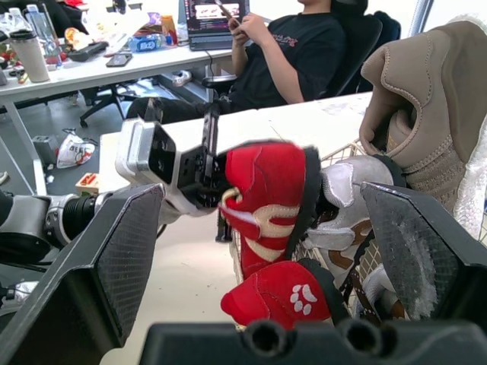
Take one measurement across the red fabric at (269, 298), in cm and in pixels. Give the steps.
Physical span: about 6.0 cm
Endpoints: (223, 311), (319, 286)
Span in pixels = sqrt((319 - 223)^2 + (311 - 286)^2) = 99 px
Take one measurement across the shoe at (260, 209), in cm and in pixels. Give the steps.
Physical span: about 6.8 cm
Endpoints: (220, 204), (313, 217)
Span in pixels = sqrt((313 - 220)^2 + (217 - 204)^2) = 94 px
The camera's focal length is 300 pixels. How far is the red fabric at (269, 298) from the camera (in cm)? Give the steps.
Distance from the camera = focal length * physical span / span in pixels = 300 * 6.0 / 99 = 18.2 cm
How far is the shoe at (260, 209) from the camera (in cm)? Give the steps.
Distance from the camera = focal length * physical span / span in pixels = 300 * 6.8 / 94 = 21.7 cm
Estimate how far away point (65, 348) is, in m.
0.059
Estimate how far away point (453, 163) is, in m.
0.216
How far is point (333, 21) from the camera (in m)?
0.976
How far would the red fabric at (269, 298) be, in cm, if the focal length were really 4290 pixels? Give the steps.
Distance from the camera = focal length * physical span / span in pixels = 4290 * 6.0 / 99 = 260.0 cm
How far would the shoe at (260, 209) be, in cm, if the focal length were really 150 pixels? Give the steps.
Distance from the camera = focal length * physical span / span in pixels = 150 * 6.8 / 94 = 10.9 cm
